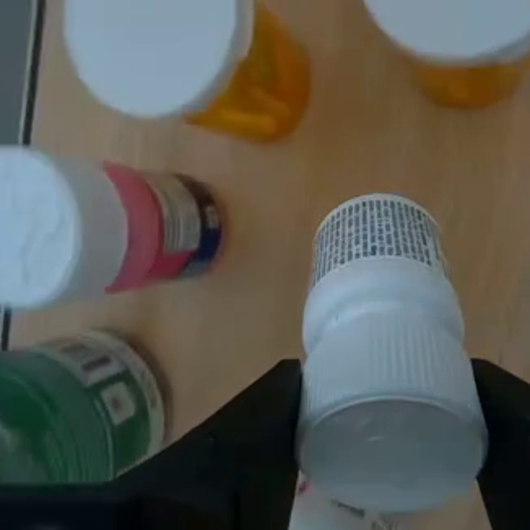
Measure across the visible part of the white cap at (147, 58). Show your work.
Actual size ≈ 4.1 cm
Edge pixels: (72, 58), (241, 58)
Size in pixels = 241 - 72 = 169 px
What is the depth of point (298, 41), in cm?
17.4
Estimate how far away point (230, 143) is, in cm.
18.7
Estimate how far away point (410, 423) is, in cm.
8.3
